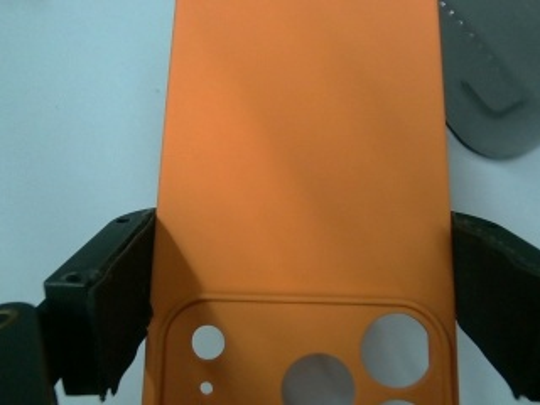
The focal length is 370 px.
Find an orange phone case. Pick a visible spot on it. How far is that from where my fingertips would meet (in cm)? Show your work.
Where the fingertips would meet: pixel (291, 223), depth ≈ 11.2 cm
Orange phone case: pixel (304, 248), depth ≈ 7.9 cm
Forward = object depth - fingertip depth = 7.9 - 11.2 = -3.3 cm
Right of the fingertips ≈ 0.0 cm
Down from the fingertips ≈ 0.4 cm
Straight-line distance = sqrt(forward^2 + right^2 + down^2) = sqrt((-3.3)^2 + 0.0^2 + 0.4^2) = 3.3 cm
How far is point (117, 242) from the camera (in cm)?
7.1
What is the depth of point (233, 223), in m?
0.081
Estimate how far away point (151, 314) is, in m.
0.078
